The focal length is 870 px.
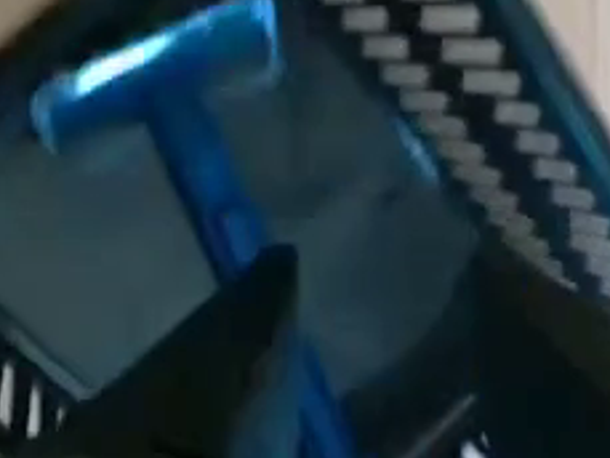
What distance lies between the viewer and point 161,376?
0.236 feet

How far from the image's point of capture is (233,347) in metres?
0.078

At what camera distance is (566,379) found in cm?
7.8

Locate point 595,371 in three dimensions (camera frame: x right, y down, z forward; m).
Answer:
(0.024, 0.012, 0.074)

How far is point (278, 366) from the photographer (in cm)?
8.4

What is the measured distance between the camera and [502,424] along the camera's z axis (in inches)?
3.78

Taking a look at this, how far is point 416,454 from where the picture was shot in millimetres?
194

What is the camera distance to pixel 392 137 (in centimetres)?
18.3

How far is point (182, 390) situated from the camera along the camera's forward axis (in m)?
0.070

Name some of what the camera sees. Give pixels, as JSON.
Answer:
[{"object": "blue razor", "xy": [195, 145]}]
